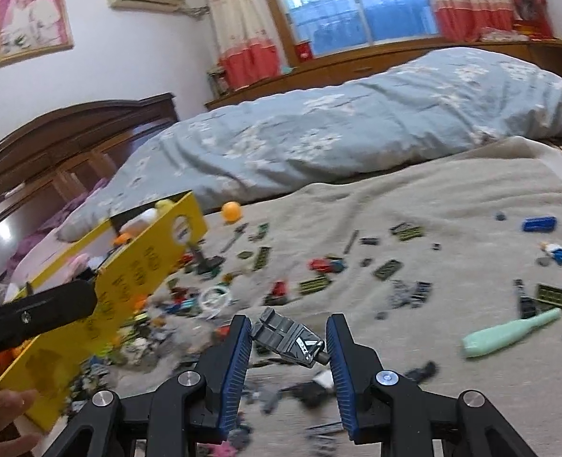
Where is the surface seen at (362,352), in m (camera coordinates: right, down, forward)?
(0.028, 0.042, 0.092)

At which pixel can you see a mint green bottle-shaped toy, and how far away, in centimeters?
[508,332], 15.9 centimeters

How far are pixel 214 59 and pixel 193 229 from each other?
2755 mm

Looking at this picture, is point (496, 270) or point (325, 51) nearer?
point (496, 270)

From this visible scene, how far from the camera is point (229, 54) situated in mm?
2324

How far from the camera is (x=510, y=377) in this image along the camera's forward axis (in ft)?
0.45

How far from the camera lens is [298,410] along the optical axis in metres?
0.19

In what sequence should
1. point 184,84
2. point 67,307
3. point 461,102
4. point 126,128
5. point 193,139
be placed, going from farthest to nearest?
point 184,84 > point 126,128 > point 193,139 > point 461,102 > point 67,307

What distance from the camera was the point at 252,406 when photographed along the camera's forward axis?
0.665ft

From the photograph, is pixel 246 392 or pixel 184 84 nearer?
pixel 246 392

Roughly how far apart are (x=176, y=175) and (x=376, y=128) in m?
0.61

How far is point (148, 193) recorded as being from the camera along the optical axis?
0.82m

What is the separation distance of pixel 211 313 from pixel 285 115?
1.840 ft

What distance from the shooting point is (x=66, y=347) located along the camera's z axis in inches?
10.67

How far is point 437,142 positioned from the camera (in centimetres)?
49.3

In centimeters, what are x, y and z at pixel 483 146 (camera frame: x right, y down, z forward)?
(39.0, -16.6, 45.2)

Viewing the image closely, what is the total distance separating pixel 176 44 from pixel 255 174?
2355 mm

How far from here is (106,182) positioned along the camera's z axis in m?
1.31
